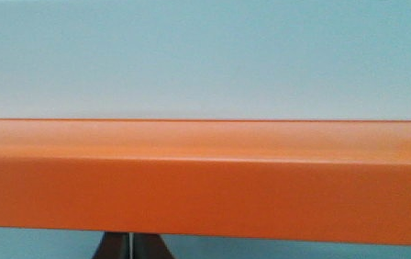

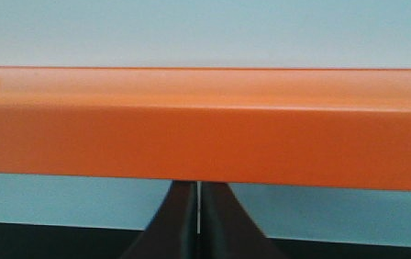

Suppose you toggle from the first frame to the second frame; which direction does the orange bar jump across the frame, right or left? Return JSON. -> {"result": "right"}
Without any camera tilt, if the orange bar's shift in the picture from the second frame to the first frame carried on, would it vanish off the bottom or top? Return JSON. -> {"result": "bottom"}
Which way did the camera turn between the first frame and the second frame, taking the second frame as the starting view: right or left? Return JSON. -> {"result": "right"}
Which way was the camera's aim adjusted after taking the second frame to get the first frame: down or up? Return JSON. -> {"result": "up"}
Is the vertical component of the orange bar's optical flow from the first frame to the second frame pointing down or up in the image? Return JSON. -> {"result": "up"}
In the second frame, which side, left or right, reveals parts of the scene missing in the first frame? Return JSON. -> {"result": "left"}
